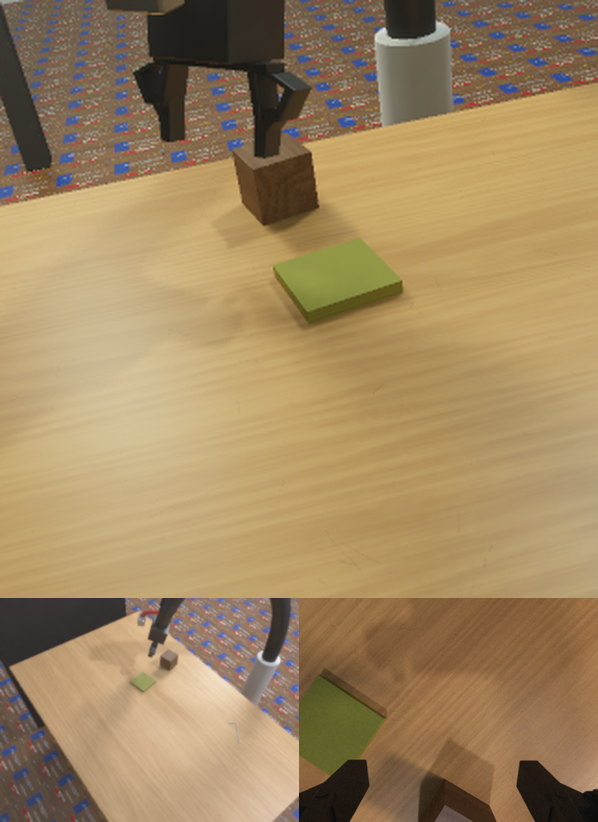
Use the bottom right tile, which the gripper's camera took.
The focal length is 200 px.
how far do the fingers have to go forward to get to the tile at <334, 725>
1) 5.2 centimetres
2) 10.8 centimetres
3) 7.5 centimetres
4) 15.6 centimetres
3

Within 4.4 centimetres, is the end effector aimed at the tile at <334, 725>?
1) Yes
2) No
2

